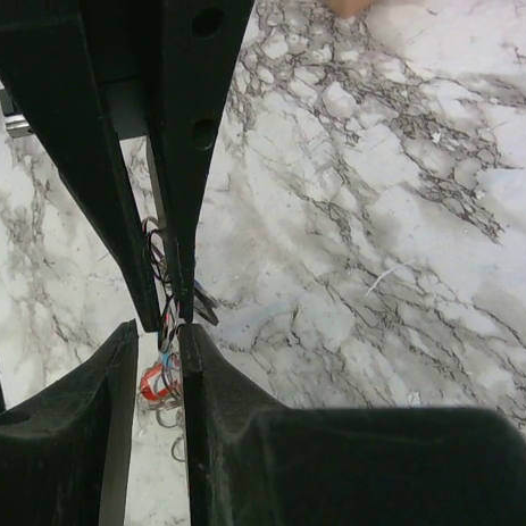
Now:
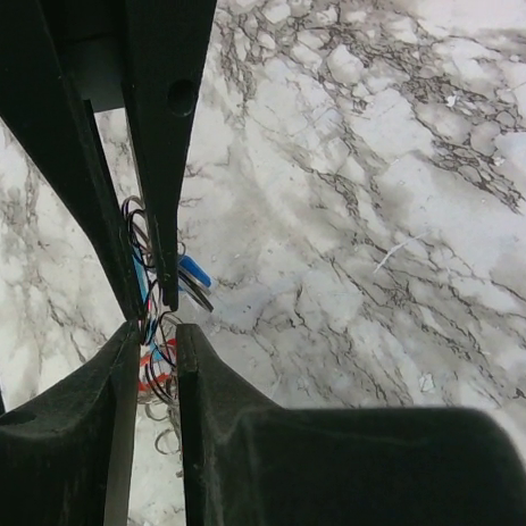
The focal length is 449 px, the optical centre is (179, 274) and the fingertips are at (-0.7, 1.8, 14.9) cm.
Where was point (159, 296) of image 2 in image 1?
[176, 309]
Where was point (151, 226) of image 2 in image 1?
[171, 245]
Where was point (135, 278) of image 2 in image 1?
[155, 293]
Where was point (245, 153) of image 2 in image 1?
[245, 181]
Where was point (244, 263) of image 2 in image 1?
[243, 284]
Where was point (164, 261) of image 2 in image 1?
[182, 277]
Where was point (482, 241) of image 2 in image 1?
[465, 268]
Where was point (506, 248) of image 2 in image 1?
[486, 275]
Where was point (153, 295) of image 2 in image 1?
[171, 308]
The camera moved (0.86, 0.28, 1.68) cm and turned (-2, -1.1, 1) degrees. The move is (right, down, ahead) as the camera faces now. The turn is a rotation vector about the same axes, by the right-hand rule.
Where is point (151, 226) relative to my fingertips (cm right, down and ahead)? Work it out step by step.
In image 1: (171, 245)
Lens distortion: small
With the camera's turn undone = (171, 245) rotated by (2, 1.1, -1) degrees = (179, 229)
Disparity in x = 179 - 151 = 28 px
Pixels from centre = 179 - 179 = 0 px
Depth = (focal length * move right - pixels from centre * move ahead) / disparity = (449 * 0.86 - 0 * 1.68) / 28 = (386.14 - 0) / 28 = 386.14 / 28 = 13.8 cm
Right of the camera = (x - centre x) * depth / focal length = (151 - 179) * 13.8 / 449 = -0.9 cm
Down from the camera = (y - centre y) * depth / focal length = (226 - 274) * 13.8 / 449 = -1.5 cm
Offset = (right, down, depth) - fingertips = (-0.9, -1.5, 13.8) - (-0.7, 1.8, 14.9) = (-0.2, -3.3, -1.1) cm
Is that point where the fingertips would close? no
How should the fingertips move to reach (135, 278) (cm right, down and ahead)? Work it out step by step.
In image 1: (155, 293)
Lens distortion: small
With the camera's turn undone = (155, 293) rotated by (2, 1.1, -1) degrees = (164, 278)
Disparity in x = 164 - 135 = 29 px
Pixels from centre = 164 - 179 = -15 px
Depth = (focal length * move right - pixels from centre * move ahead) / disparity = (449 * 0.86 - (-15) * 1.68) / 29 = (386.14 - (-25.2)) / 29 = 411.34 / 29 = 14.2 cm
Right of the camera = (x - centre x) * depth / focal length = (135 - 179) * 14.2 / 449 = -1.4 cm
Down from the camera = (y - centre y) * depth / focal length = (278 - 274) * 14.2 / 449 = 0.1 cm
Offset = (right, down, depth) - fingertips = (-1.4, 0.1, 14.2) - (-0.7, 1.8, 14.9) = (-0.7, -1.7, -0.7) cm
Is that point where the fingertips would close? maybe
